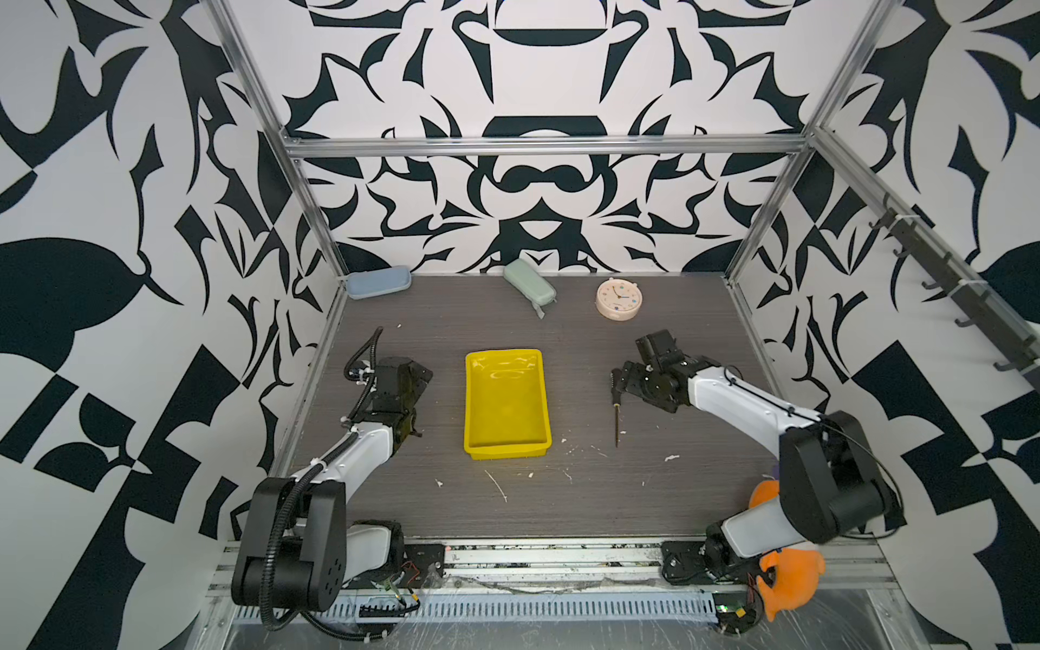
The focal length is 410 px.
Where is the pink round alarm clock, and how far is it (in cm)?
(618, 299), 114.2 cm
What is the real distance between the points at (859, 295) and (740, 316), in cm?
37.6
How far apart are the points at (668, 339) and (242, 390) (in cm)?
85.1
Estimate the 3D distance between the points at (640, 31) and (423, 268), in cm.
82.0
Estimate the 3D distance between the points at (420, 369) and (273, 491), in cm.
41.5
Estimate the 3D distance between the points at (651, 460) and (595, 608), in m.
0.302
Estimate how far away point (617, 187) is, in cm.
106.5
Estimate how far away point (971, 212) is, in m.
0.616
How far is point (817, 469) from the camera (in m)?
0.447
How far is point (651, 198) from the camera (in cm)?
109.1
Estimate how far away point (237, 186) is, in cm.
82.7
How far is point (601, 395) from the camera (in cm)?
98.7
